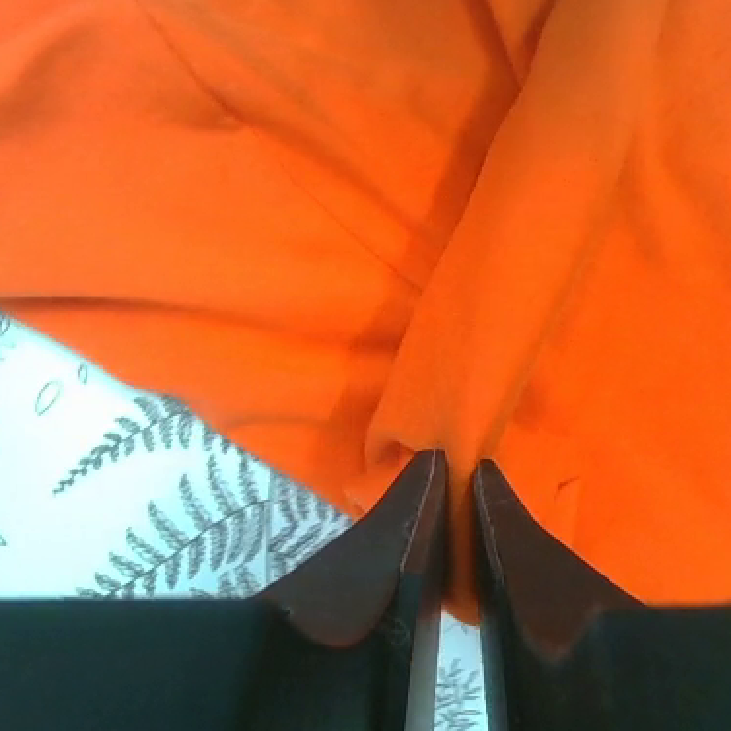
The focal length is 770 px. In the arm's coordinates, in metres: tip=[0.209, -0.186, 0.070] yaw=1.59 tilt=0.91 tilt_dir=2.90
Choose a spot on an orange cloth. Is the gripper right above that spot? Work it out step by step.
Orange cloth: pixel (607, 199)
Going straight down, the gripper lands at: (454, 472)
Error right in the picture ≈ 0.045 m
Error up in the picture ≈ 0.062 m
Picture right, in the arm's axes = (cos(yaw), sin(yaw)) = (cos(1.59), sin(1.59)) = (-0.019, 1.000)
Picture up, in the arm's axes = (-sin(yaw), cos(yaw)) = (-1.000, -0.019)
Move = error right × picture right + error up × picture up = 0.045 × (-0.019, 1.000) + 0.062 × (-1.000, -0.019) = (-0.063, 0.044) m
Target = tip + move = (0.209, -0.186) + (-0.063, 0.044) = (0.146, -0.142) m
Distance to move = √((-0.063)² + 0.044²) = 0.077 m
Lined up (within 0.02 m)? 0.077 ≥ 0.02, so no
